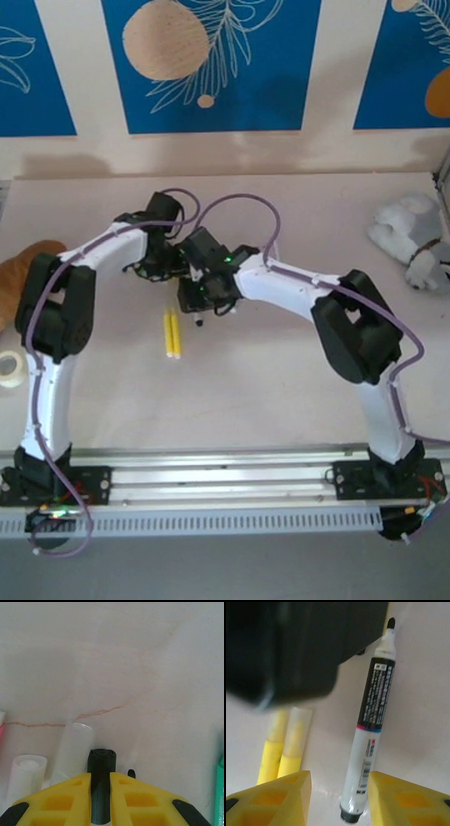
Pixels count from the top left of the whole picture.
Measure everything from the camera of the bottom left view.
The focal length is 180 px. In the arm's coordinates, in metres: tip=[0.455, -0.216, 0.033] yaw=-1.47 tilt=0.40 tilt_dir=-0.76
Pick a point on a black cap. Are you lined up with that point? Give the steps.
Black cap: at (101, 763)
Spot straight below the gripper: (100, 782)
Offset right in the picture ~ 0.000 m
Offset up in the picture ~ 0.011 m
Picture right, in the arm's axes = (cos(yaw), sin(yaw)) = (cos(-1.47), sin(-1.47)) = (0.101, -0.995)
Picture up, in the arm's axes = (-sin(yaw), cos(yaw)) = (0.995, 0.101)
Move = offset right * picture right + offset up * picture up = 0.000 * (0.101, -0.995) + 0.011 * (0.995, 0.101) = (0.011, 0.001) m
Goal = tip + move = (0.455, -0.216) + (0.011, 0.001) = (0.466, -0.215) m
Distance to move = sqrt(0.011**2 + 0.001**2) = 0.011 m
Lined up (within 0.02 m)? 0.011 < 0.02, so yes
